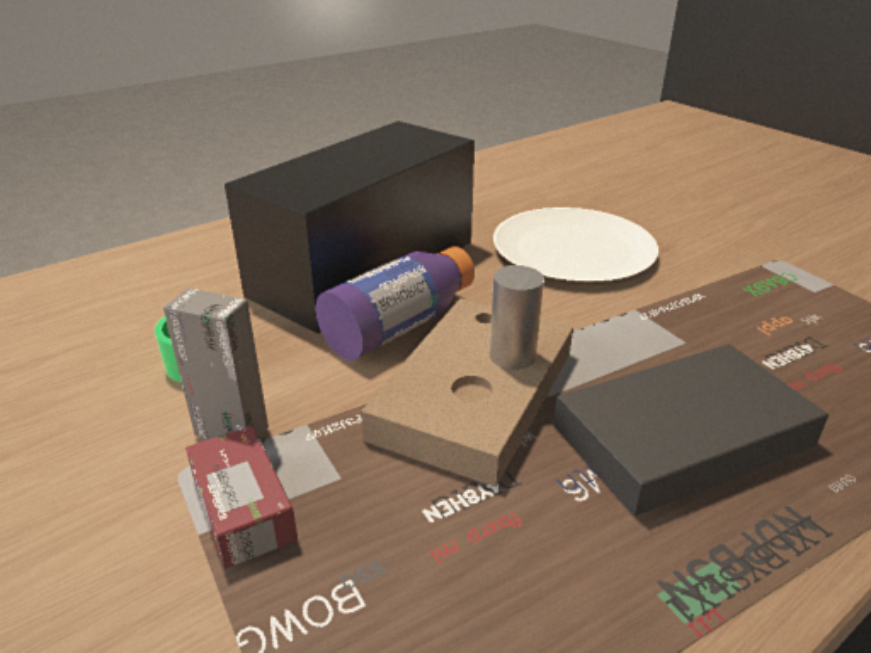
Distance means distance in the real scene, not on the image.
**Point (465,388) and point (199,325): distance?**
Approximately 147 millimeters.

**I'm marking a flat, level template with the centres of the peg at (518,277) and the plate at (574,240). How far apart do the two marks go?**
Approximately 190 millimeters.

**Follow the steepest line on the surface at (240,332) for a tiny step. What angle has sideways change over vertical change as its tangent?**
Approximately 0°.

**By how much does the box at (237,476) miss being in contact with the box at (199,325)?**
Approximately 6 millimeters.

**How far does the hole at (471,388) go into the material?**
Approximately 6 millimeters.

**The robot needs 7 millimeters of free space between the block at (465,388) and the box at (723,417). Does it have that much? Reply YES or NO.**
YES.

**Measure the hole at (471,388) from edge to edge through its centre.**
Approximately 23 millimeters.

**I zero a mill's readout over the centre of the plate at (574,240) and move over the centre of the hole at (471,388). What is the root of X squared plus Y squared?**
Approximately 228 millimeters.

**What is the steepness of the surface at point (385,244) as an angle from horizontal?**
Approximately 90°.

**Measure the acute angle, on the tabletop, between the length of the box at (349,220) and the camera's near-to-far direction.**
Approximately 38°.

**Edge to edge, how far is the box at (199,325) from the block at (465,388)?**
Approximately 54 millimeters.

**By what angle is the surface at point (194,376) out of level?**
Approximately 90°.

